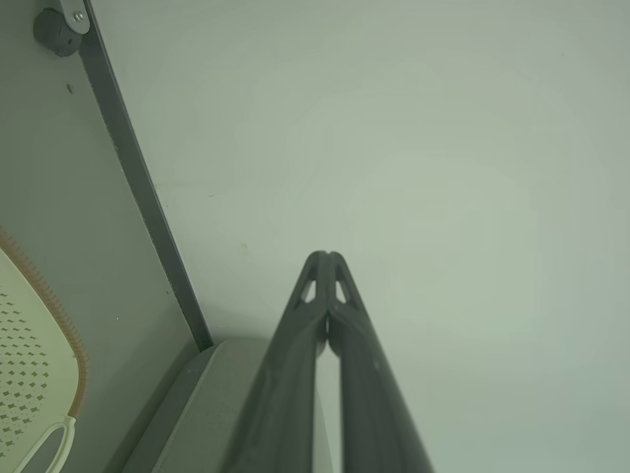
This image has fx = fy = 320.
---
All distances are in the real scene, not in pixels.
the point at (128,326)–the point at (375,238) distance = 53.9 centimeters
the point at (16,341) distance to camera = 36.8 centimeters
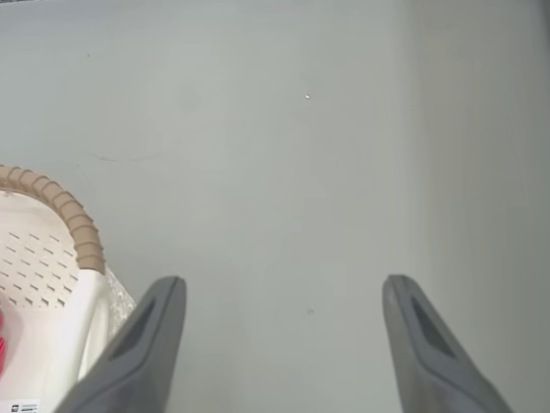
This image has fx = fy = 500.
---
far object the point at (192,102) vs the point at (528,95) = the point at (192,102)
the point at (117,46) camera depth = 52.7 centimeters
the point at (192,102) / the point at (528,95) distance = 29.0 centimeters
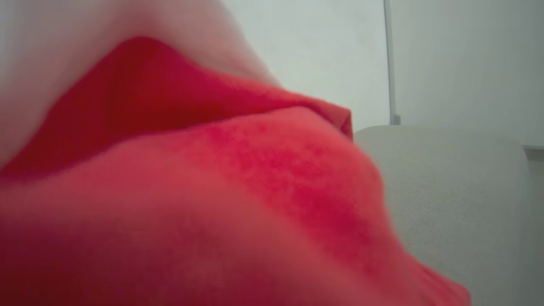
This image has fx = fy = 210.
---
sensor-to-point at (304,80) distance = 66.9 centimeters
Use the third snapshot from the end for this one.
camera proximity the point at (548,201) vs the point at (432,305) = the point at (548,201)
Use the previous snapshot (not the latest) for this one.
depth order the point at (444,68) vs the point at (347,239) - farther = the point at (444,68)
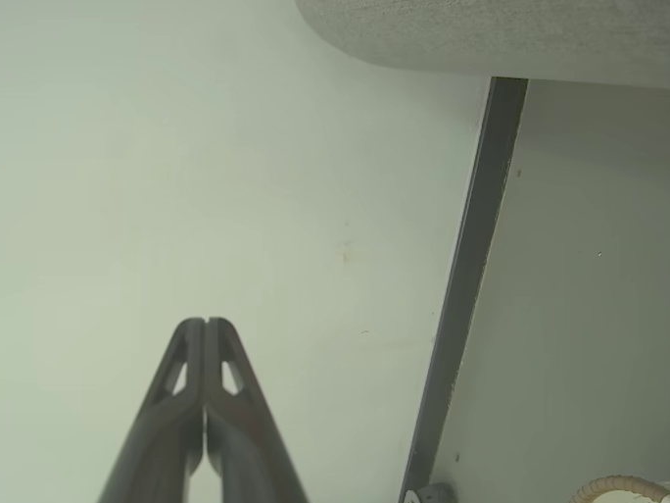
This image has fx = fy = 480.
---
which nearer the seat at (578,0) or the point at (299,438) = the seat at (578,0)
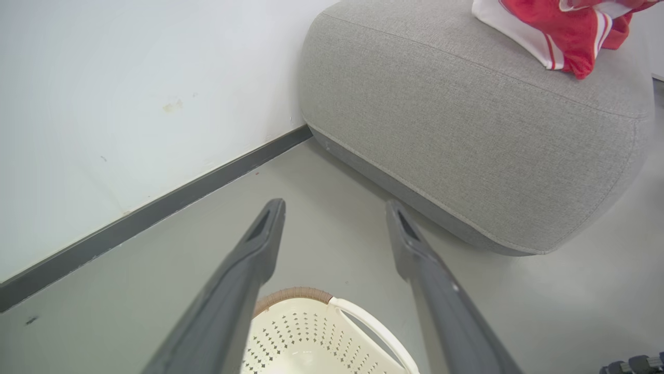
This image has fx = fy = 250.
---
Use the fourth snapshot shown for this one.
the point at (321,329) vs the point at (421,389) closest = the point at (321,329)
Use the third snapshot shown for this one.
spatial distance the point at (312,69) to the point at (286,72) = 10.7 centimeters
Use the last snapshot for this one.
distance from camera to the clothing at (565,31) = 25.7 centimeters
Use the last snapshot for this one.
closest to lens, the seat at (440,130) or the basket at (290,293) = the basket
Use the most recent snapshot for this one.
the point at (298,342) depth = 36.1 centimeters
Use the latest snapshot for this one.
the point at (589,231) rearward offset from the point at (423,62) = 19.6 centimeters
